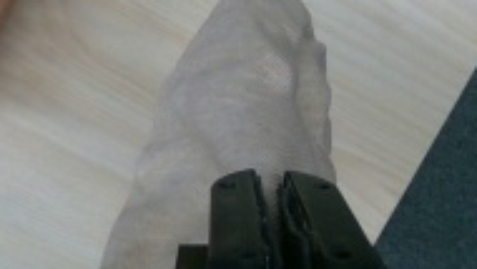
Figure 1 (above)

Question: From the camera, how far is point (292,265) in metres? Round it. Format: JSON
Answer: {"value_m": 0.09}

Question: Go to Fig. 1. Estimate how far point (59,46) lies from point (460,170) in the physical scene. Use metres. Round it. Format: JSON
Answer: {"value_m": 0.87}

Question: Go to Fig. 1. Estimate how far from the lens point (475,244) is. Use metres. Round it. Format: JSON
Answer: {"value_m": 1.02}

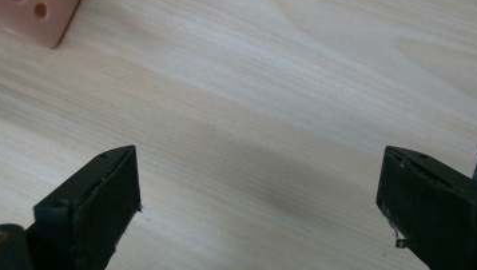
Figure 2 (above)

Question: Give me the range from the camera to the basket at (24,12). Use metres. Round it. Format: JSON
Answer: {"value_m": 0.14}

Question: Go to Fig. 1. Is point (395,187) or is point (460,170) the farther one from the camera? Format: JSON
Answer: {"value": "point (460,170)"}

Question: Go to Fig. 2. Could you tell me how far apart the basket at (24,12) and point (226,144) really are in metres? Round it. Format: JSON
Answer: {"value_m": 0.12}

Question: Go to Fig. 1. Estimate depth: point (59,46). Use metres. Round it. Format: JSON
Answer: {"value_m": 0.29}

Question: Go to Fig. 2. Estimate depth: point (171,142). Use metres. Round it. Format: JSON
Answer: {"value_m": 0.16}

